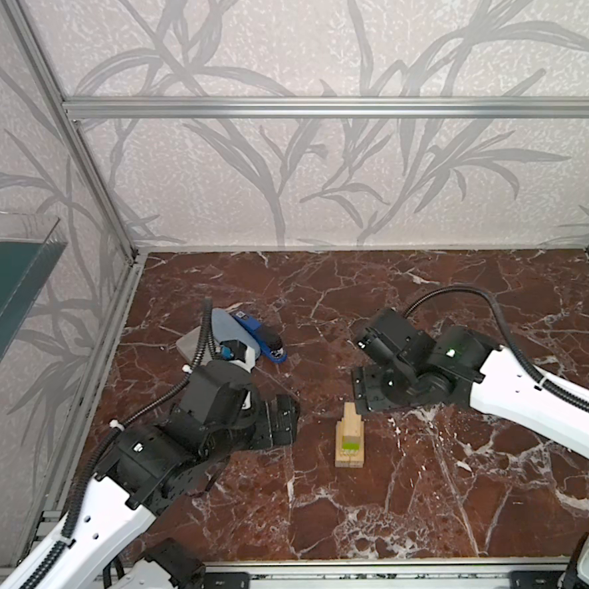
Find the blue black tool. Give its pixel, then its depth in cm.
(270, 344), 101.2 cm
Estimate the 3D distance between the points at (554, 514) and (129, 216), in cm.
110.4
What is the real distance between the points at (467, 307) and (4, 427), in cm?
93.4
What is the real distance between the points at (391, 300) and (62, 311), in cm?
70.2
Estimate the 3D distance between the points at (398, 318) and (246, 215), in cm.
71.5
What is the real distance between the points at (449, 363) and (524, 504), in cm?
47.8
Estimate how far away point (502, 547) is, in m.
0.806
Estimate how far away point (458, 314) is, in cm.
111.9
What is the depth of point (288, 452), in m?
0.909
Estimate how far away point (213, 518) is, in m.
0.836
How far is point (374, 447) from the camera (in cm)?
91.4
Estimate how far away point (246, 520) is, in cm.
83.1
